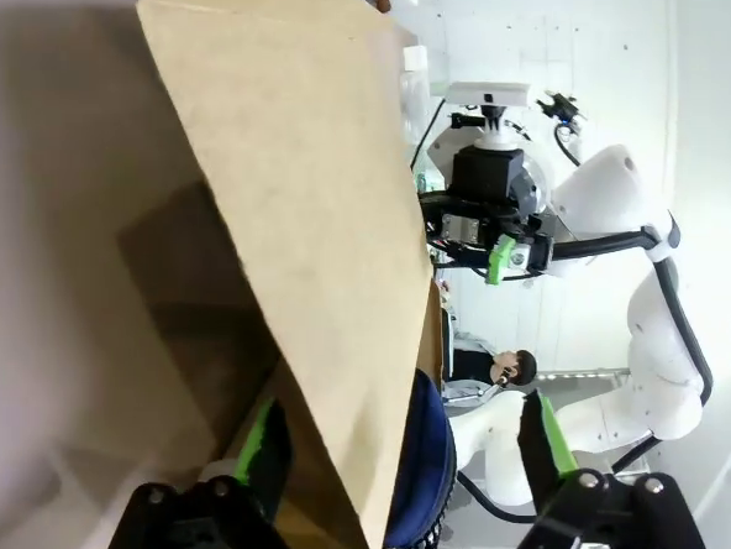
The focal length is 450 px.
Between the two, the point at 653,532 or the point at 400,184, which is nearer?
the point at 653,532

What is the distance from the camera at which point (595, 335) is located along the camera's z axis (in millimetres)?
3522

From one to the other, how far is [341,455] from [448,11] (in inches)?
123.77

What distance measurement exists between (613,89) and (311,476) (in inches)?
128.99

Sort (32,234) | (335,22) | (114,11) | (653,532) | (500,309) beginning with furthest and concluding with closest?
(500,309) > (335,22) > (114,11) > (32,234) > (653,532)

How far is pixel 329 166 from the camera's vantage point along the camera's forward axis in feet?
0.458

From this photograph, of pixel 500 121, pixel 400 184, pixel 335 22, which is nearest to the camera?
pixel 335 22

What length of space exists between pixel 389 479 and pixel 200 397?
3.60 inches

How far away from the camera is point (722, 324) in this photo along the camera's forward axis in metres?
2.061

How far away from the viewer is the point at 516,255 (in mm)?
304

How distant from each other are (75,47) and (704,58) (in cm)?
315.6

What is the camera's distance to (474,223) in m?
0.342

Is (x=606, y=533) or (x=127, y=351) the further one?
(x=127, y=351)

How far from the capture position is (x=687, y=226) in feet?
8.283

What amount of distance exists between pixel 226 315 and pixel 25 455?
0.127 metres

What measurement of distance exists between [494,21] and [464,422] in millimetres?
2723

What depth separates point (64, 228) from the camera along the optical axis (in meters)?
0.116

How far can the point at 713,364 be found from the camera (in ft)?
7.073

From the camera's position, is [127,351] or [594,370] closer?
[127,351]

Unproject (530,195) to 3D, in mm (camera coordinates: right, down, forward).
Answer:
(153, -73, 393)

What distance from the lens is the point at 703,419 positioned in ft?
7.227

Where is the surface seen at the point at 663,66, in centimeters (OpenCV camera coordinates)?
(207.7, -146.2, 240.0)

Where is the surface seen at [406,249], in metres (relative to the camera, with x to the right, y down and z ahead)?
(0.023, -0.014, 0.246)
